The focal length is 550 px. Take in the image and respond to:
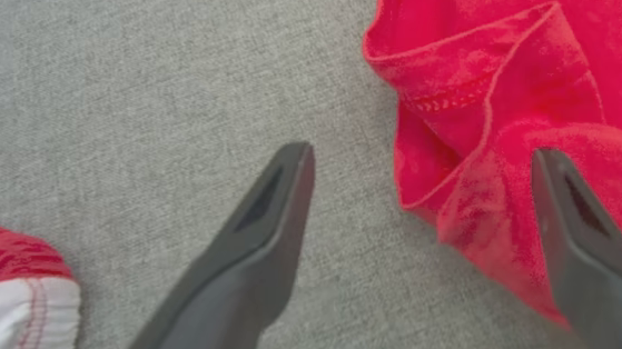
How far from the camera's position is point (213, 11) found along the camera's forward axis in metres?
0.202

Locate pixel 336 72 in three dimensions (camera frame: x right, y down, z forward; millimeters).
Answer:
(8, -33, 176)

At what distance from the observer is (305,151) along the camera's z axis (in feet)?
0.339

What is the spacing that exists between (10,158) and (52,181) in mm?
22

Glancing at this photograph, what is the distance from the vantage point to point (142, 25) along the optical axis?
20.9 cm

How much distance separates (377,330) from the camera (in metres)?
0.140

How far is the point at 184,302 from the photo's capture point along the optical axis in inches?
3.06

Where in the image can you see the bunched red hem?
[472, 88]

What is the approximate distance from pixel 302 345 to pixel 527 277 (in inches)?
2.46

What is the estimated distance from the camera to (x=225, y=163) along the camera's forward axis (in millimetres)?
172

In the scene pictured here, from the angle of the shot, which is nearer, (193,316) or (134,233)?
(193,316)

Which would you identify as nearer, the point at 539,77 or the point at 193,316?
the point at 193,316

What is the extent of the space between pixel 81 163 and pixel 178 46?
50mm

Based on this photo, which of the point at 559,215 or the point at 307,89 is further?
the point at 307,89

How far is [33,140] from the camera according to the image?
0.643ft

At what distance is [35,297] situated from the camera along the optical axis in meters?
0.144

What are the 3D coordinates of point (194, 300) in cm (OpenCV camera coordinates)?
(-1.5, 1.7, 7.8)

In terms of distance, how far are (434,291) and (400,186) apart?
29 millimetres
